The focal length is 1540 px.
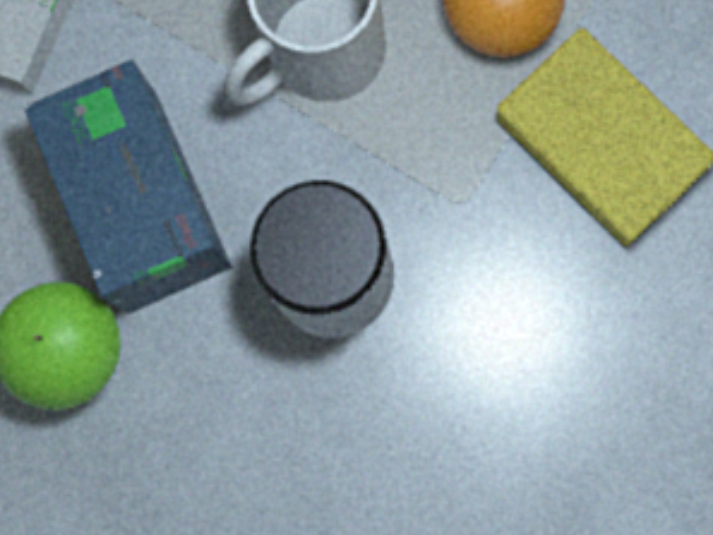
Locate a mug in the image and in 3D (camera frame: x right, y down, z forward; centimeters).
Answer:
[313, 8], at (-2.7, -16.2, 95.6)

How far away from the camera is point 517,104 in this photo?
0.910m

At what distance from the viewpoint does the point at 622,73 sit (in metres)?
0.908

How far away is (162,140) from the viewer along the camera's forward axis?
2.874 ft

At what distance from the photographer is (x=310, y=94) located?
3.074 feet

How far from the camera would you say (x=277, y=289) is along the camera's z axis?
2.702 ft
